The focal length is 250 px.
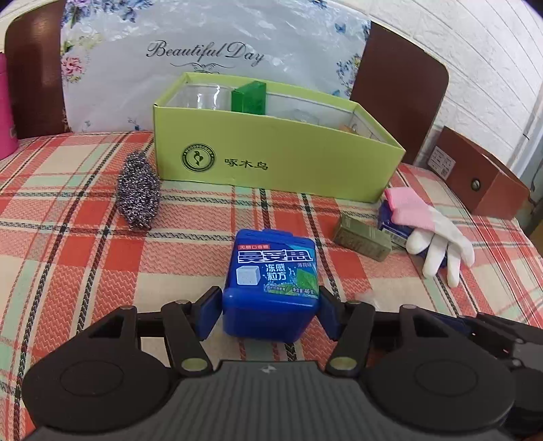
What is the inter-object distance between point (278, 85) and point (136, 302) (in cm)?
33.6

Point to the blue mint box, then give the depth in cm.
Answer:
[272,281], 13.2 cm

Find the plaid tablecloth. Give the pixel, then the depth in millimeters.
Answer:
[68,244], 177 millimeters

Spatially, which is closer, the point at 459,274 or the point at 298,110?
the point at 459,274

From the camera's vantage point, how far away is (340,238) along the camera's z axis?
24.5 cm

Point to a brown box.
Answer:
[482, 176]

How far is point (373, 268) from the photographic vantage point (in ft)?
0.779

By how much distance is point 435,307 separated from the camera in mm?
215

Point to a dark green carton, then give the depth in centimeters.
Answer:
(249, 96), 30.1 centimeters

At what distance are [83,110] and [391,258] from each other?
19.75 inches

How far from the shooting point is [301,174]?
0.897 feet

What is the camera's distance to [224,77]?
315 mm

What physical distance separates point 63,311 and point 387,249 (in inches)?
11.65

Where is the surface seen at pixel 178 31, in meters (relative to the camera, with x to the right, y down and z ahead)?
(-0.126, -0.279, 0.255)

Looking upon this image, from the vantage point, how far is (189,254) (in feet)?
0.668

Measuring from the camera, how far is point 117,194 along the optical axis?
0.196 m

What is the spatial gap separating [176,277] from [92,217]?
11.3cm

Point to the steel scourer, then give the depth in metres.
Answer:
[138,195], 0.196 metres

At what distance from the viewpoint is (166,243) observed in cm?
20.7

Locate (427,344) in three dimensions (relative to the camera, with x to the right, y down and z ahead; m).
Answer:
(0.049, 0.035, 0.060)

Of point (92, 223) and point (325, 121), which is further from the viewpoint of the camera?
point (325, 121)

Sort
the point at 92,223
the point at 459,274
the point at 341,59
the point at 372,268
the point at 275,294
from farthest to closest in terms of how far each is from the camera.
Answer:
the point at 341,59, the point at 459,274, the point at 372,268, the point at 92,223, the point at 275,294

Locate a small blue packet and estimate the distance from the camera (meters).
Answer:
(390, 224), 0.267 meters
